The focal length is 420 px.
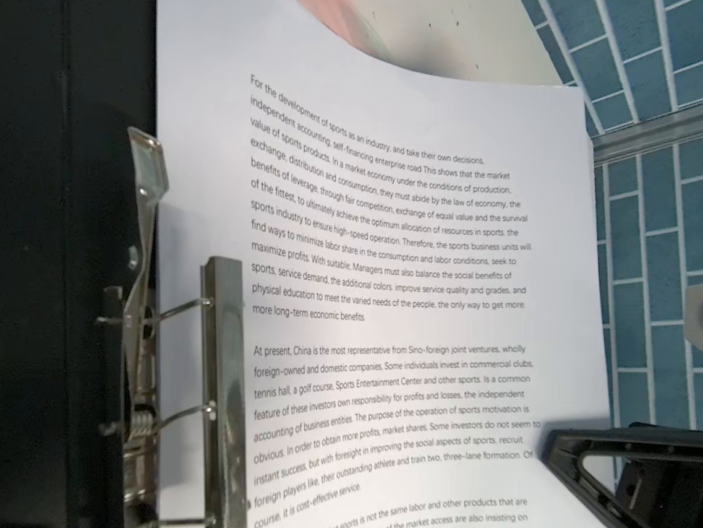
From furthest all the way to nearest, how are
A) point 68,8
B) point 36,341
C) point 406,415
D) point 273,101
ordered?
point 406,415 > point 273,101 > point 68,8 > point 36,341

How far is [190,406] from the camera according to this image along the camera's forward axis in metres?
0.106

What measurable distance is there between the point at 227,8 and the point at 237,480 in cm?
14.0

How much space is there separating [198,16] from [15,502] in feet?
0.443

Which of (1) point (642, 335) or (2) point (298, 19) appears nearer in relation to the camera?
(2) point (298, 19)

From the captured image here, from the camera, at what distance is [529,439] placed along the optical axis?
0.642ft

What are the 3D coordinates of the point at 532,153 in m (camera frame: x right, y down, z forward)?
(0.088, -0.050, 0.236)

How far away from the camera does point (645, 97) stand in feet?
2.205

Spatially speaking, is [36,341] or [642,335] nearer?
[36,341]

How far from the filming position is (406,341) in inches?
7.38

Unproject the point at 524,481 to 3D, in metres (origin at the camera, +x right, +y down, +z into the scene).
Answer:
(0.076, 0.091, 0.189)

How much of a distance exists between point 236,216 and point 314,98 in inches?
2.55

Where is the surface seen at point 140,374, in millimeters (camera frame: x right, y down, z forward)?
(-54, 27, 97)

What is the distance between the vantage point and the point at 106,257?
0.314 ft

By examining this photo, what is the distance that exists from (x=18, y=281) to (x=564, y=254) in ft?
0.748

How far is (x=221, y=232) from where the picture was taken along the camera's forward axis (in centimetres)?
13.0

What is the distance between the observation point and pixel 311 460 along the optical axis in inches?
5.75

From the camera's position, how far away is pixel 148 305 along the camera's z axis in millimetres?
103

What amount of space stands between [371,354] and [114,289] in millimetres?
109

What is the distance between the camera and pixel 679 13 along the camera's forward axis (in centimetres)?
53.7

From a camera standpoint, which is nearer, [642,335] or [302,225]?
[302,225]

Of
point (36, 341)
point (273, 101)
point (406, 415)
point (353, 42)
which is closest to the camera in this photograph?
point (36, 341)

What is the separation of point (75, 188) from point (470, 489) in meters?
0.183
